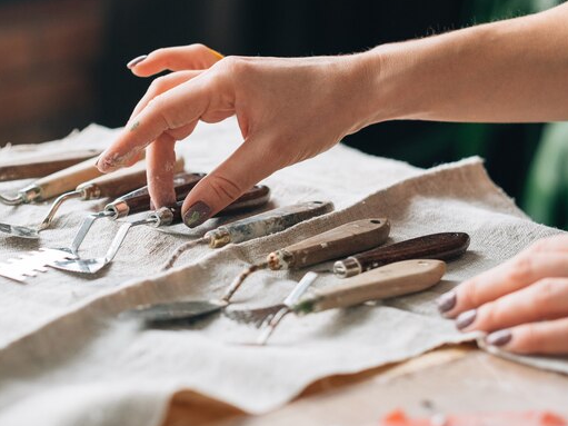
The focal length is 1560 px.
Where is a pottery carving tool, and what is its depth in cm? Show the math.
Location: (281, 260)
Opposite edges: (141, 318), (388, 223)
Apparent size = sqrt((388 - 141)^2 + (318 - 223)^2) = 265 px
Physical size: about 17.6 cm
Depth = focal length * physical size / apparent size = 1560 * 17.6 / 265 = 103.6 cm
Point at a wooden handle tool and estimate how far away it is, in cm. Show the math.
Location: (359, 290)
Opposite edges: (257, 339), (444, 266)
Apparent size = sqrt((444 - 257)^2 + (339 - 266)^2) = 201 px
Physical size: about 12.6 cm
Depth = focal length * physical size / apparent size = 1560 * 12.6 / 201 = 97.8 cm
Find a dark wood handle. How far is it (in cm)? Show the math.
Location: (416, 249)
Opposite edges: (351, 257), (468, 240)
Apparent size = sqrt((468 - 351)^2 + (257 - 240)^2) = 118 px
Physical size: about 7.9 cm
Depth = focal length * physical size / apparent size = 1560 * 7.9 / 118 = 104.4 cm
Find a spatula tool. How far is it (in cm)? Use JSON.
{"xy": [109, 213], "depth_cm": 112.7}
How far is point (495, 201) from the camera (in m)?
1.213
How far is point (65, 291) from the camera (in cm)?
99.3
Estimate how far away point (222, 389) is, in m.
0.874
